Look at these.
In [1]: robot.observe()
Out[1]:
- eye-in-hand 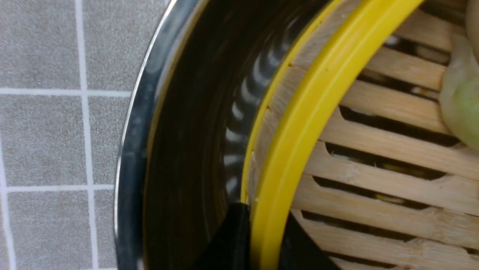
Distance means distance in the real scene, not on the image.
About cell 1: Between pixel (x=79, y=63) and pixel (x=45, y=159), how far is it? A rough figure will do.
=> It's about 49 mm.
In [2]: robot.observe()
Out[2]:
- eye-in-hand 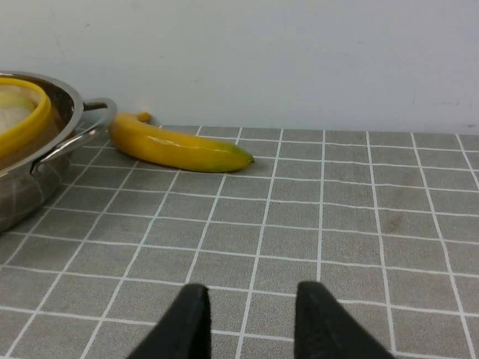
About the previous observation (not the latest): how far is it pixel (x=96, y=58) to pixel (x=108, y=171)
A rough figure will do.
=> It comes to 56 mm.
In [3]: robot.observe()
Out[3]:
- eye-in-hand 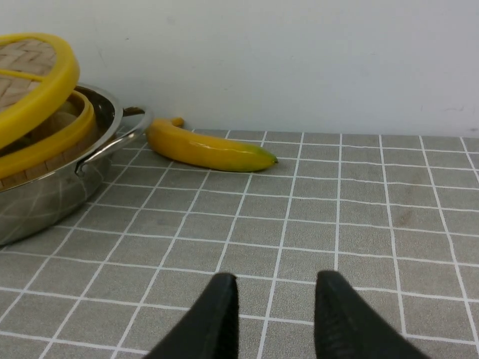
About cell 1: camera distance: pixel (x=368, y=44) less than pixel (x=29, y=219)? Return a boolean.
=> True
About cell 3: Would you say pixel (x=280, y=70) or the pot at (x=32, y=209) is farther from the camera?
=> It's pixel (x=280, y=70).
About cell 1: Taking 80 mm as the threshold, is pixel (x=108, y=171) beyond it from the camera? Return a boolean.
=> True
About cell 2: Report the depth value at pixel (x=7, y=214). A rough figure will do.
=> 411 mm from the camera.
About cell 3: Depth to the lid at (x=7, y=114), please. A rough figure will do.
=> About 367 mm.
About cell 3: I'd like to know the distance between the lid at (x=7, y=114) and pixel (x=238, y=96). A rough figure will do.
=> I get 287 mm.
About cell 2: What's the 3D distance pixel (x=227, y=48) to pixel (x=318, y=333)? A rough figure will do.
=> Just about 495 mm.
